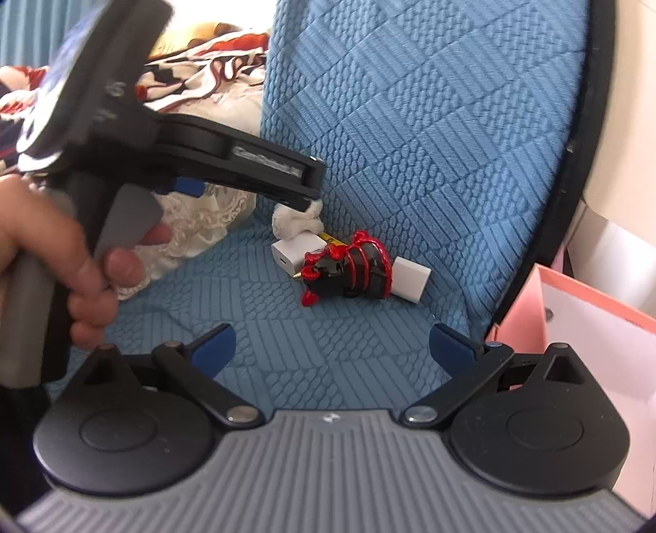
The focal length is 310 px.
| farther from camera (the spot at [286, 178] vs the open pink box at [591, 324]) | the open pink box at [591, 324] |
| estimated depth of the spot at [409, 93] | 249 millimetres |
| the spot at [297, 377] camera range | 259 millimetres |
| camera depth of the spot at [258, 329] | 295 millimetres |
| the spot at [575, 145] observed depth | 183 millimetres |
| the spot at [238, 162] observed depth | 107 millimetres |
